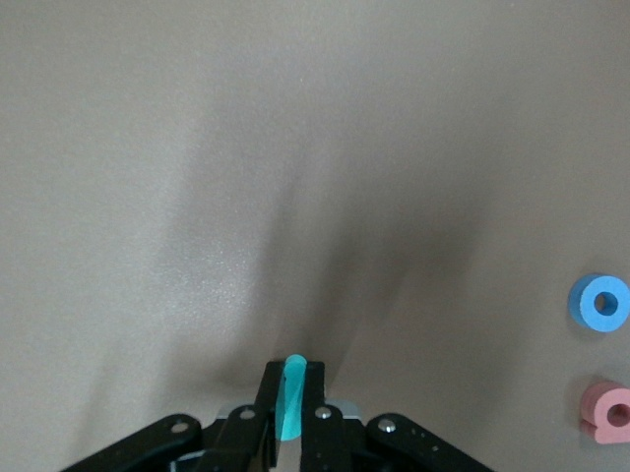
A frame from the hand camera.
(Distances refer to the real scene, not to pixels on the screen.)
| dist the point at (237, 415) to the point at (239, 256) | 0.064m. |
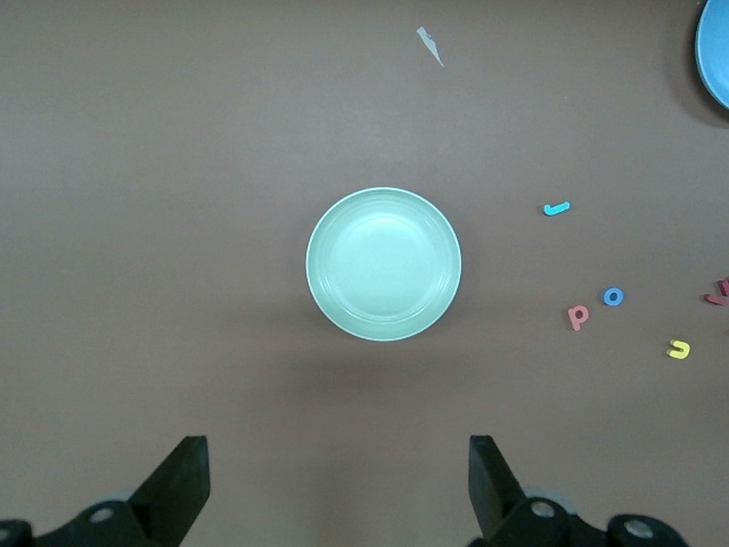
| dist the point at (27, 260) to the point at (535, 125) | 0.698m. |
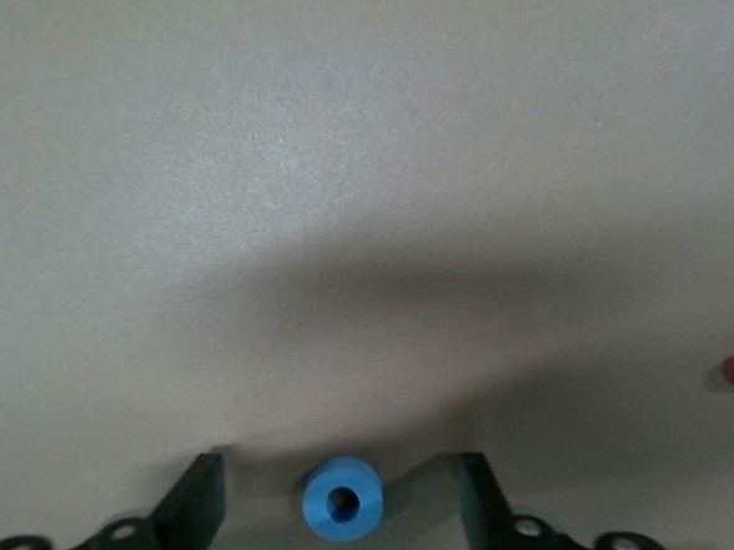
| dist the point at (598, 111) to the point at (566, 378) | 0.080m. |
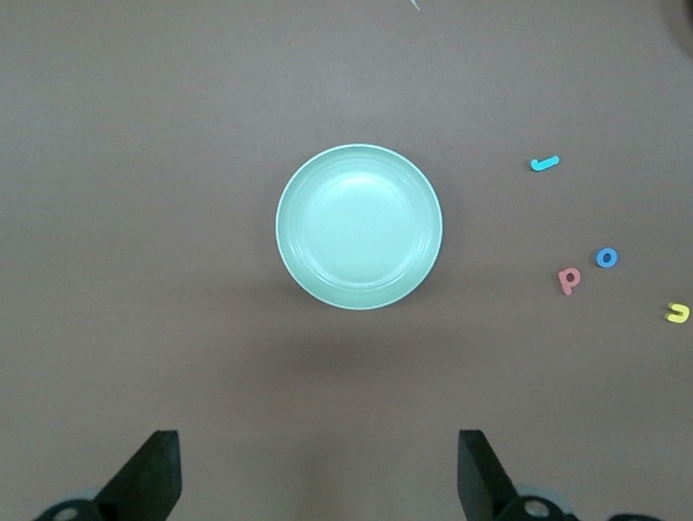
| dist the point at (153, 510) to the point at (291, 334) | 0.481m. |
